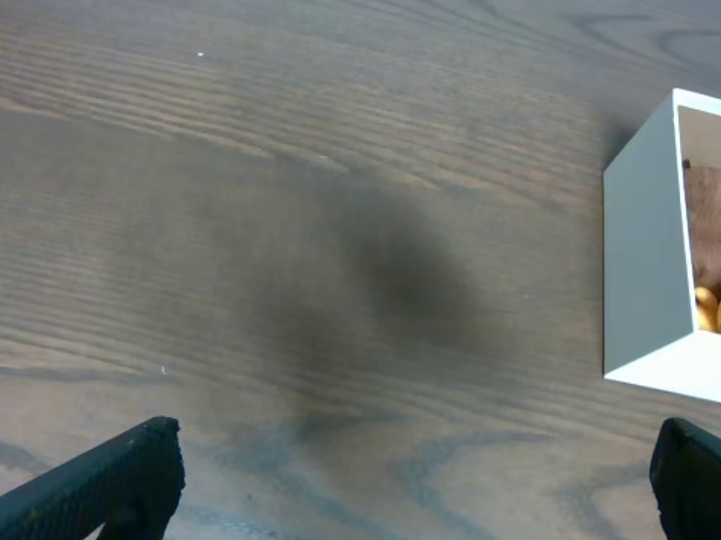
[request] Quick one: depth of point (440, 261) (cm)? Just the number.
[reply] 36.8
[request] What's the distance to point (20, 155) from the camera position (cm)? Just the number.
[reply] 38.4
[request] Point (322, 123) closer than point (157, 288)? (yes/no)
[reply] no
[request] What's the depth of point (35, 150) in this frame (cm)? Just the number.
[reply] 38.6
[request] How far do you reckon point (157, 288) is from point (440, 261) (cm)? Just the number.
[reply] 19.9
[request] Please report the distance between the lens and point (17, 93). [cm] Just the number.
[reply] 40.8
